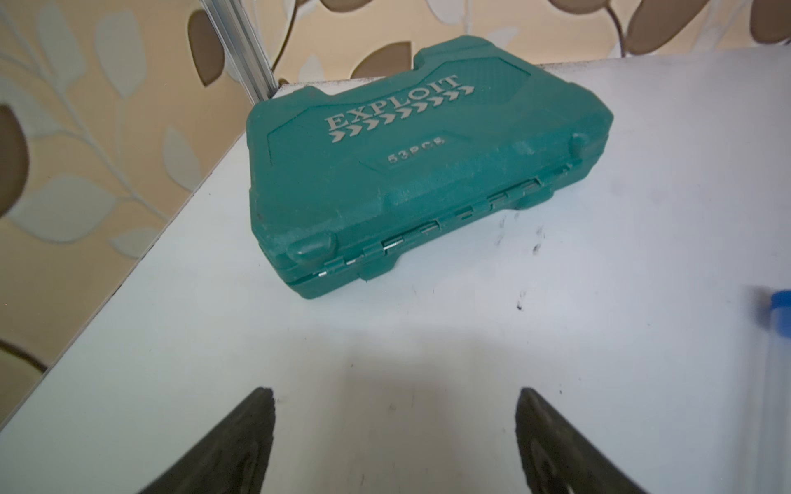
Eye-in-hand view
Determine whether the tool case near (383, 163) is within 27 centimeters of the end-effector fingertips.
A: Yes
B: No
=> A
